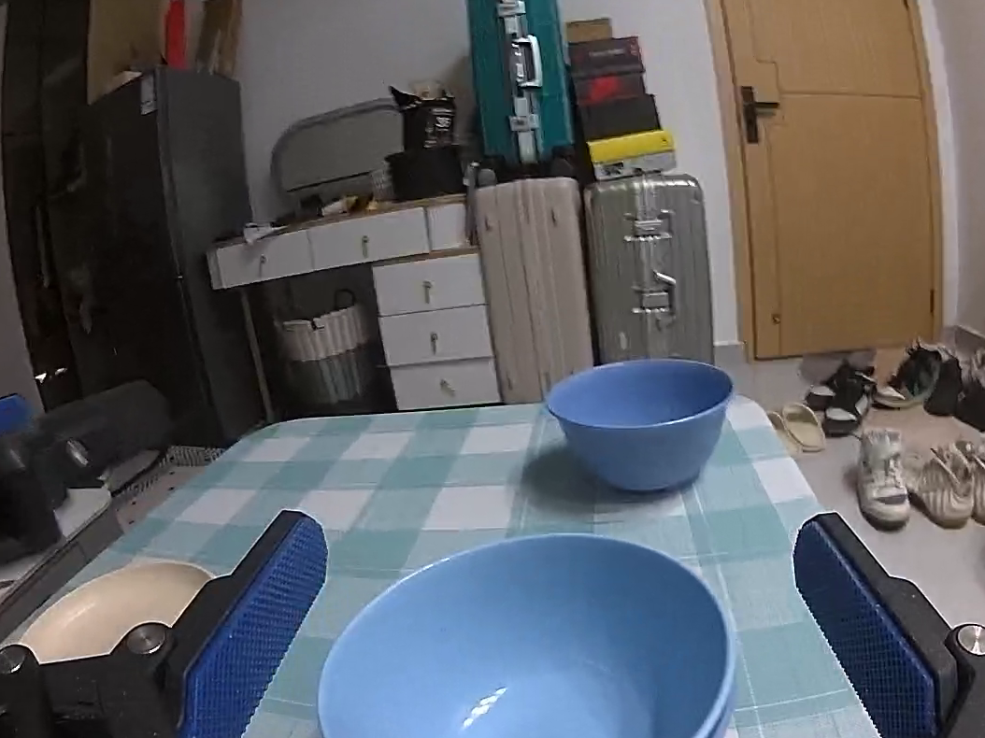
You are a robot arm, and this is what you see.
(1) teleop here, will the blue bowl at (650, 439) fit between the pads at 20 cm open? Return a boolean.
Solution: True
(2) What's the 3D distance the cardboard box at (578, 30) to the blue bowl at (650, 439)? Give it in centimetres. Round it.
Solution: 166
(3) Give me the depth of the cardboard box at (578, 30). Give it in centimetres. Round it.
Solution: 165
